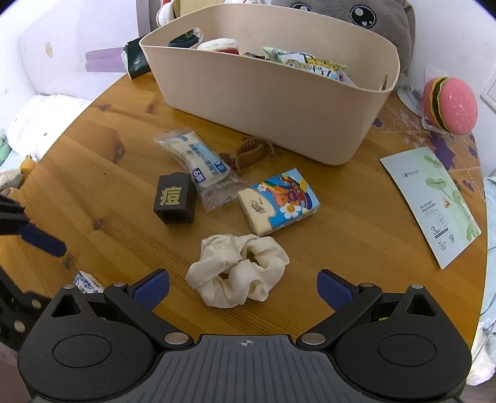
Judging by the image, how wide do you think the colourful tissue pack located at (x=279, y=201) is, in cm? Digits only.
6.7
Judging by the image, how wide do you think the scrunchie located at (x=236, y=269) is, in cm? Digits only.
7.9
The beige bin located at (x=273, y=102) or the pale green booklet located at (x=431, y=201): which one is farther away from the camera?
pale green booklet
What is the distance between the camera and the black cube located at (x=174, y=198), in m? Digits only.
0.207
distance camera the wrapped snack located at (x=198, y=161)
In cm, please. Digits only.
23.4
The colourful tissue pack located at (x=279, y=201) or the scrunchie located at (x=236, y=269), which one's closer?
scrunchie
